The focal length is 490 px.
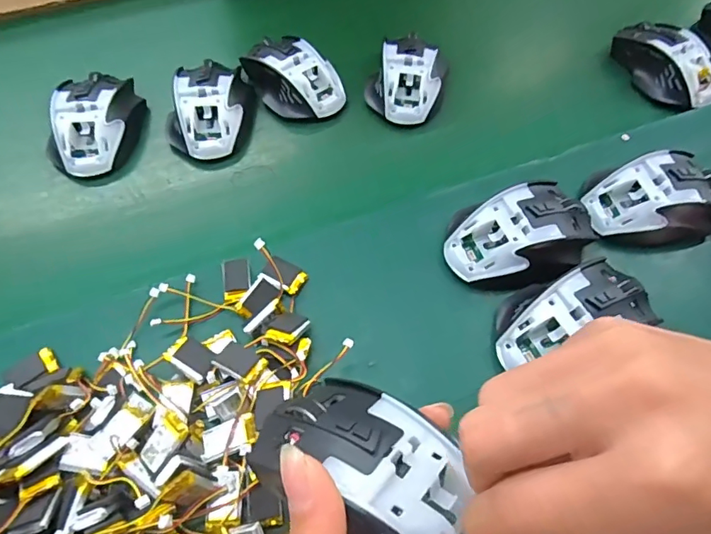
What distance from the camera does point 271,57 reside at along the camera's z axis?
0.46 m

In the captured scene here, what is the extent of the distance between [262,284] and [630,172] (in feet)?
0.99

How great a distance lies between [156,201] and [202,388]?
182mm

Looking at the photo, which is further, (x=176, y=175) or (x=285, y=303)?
(x=176, y=175)

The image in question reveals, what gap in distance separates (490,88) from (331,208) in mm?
790

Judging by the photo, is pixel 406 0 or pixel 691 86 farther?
pixel 406 0

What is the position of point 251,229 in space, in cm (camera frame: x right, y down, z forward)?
(-8.7, -3.1, 41.0)

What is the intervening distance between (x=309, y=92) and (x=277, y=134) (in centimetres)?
4.9

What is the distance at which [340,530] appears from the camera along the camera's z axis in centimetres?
16.7

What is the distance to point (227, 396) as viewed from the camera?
0.30 metres

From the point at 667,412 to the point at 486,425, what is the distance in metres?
0.05

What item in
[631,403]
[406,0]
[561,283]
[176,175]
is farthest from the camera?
[406,0]

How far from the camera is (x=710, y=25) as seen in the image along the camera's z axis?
54.8 cm

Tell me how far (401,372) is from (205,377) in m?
0.13

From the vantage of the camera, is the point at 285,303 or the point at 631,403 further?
the point at 285,303

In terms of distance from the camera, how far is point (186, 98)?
43.4cm

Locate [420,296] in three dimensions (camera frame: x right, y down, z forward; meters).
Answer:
(0.050, 0.023, 0.379)

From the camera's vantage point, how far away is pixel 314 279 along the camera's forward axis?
15.54 inches

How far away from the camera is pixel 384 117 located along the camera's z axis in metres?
0.47

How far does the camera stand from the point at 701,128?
1.496ft

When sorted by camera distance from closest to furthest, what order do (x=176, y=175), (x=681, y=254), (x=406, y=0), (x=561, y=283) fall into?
(x=561, y=283), (x=681, y=254), (x=176, y=175), (x=406, y=0)

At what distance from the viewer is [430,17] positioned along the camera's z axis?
1.01 metres

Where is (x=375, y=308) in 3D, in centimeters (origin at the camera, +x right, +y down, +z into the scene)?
(1.5, 3.2, 37.6)
